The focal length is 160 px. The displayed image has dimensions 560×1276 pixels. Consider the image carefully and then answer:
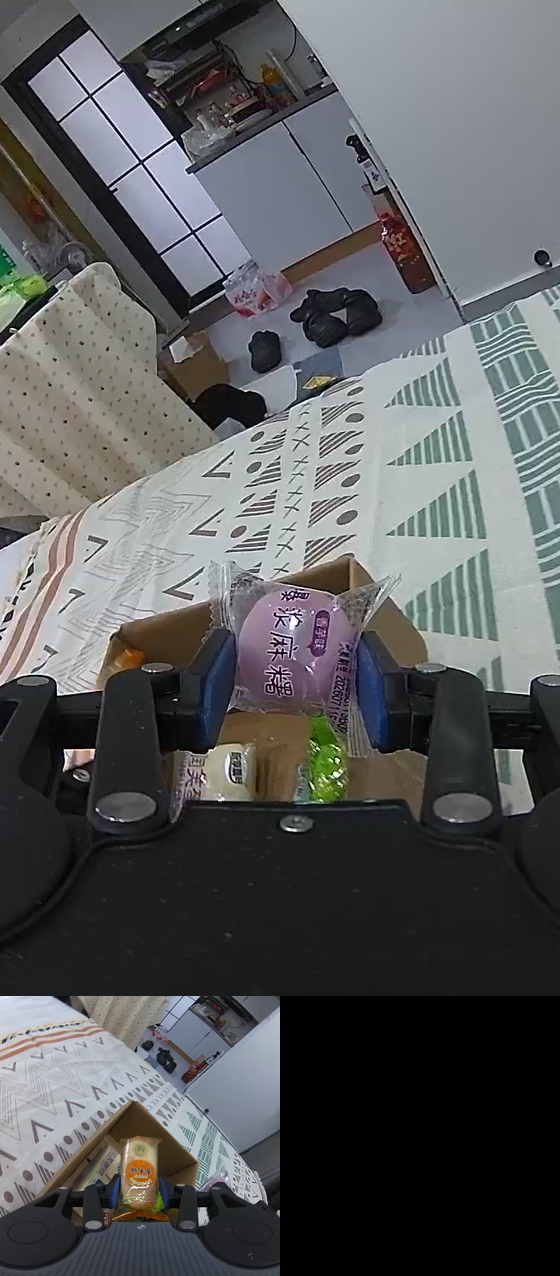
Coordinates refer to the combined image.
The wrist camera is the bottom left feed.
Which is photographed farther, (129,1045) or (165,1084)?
(129,1045)

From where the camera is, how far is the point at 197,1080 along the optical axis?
1.39 m

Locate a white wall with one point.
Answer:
(250, 1071)

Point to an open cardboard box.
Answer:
(153,1134)

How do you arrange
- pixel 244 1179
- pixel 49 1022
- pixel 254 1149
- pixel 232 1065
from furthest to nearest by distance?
pixel 254 1149 → pixel 232 1065 → pixel 244 1179 → pixel 49 1022

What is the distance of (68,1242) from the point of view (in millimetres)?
45

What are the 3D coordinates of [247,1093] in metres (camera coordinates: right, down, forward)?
(0.973, -0.387, 1.177)

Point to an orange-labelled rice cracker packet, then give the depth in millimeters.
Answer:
(140, 1164), 132 millimeters

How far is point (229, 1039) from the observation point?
6.433 feet

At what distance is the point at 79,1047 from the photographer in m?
0.39

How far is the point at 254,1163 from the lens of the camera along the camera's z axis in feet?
4.01

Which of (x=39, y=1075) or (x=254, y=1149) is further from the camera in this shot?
(x=254, y=1149)

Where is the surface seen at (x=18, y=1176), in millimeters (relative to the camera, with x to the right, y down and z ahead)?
(-168, 55, 168)

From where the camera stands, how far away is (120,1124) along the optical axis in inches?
10.41

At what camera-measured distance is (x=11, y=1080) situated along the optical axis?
22.7 cm

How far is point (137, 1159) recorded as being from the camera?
0.442 ft

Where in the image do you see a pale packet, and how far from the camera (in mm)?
(108, 1166), 215 mm

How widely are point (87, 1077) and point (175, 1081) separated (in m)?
1.44

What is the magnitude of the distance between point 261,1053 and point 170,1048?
149.5cm

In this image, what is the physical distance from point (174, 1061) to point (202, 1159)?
1874mm

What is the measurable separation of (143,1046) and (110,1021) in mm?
1166
